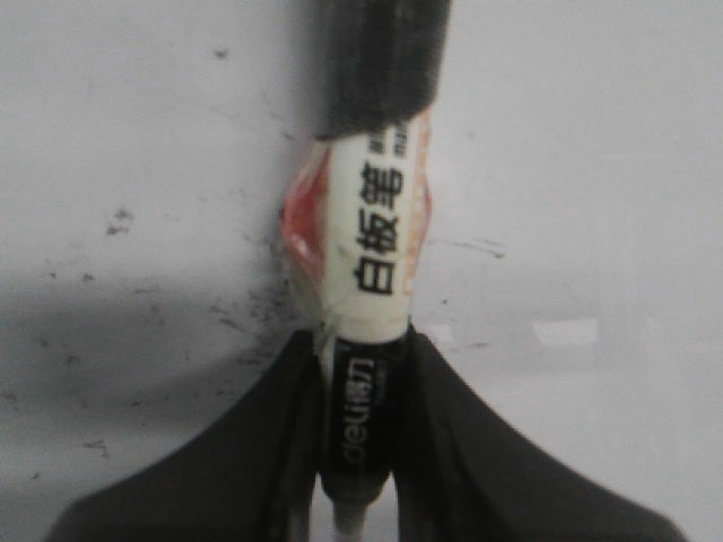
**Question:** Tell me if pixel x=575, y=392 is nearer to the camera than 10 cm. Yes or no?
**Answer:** no

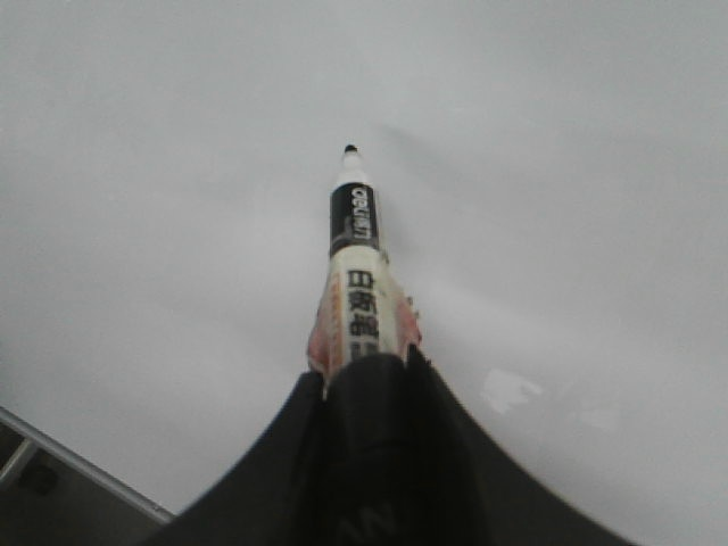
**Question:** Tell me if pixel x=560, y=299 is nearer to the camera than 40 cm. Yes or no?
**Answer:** yes

